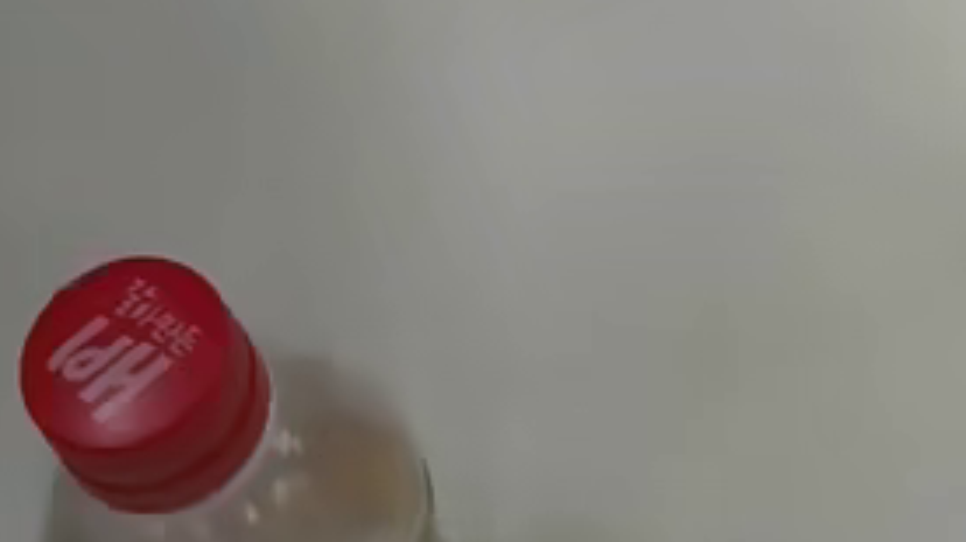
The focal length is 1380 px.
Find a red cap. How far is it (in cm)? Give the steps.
Position in the image: (148, 389)
Opposite edges: (75, 280), (213, 486)
Size in the image = √((213 − 75)² + (486 − 280)²) = 248 px
True size ≈ 3.5 cm
Depth = focal length × true size / size in the image = 1380 × 3.5 / 248 = 19.5 cm
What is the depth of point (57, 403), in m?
0.185
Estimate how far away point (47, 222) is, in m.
0.449
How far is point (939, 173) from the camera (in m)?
0.439
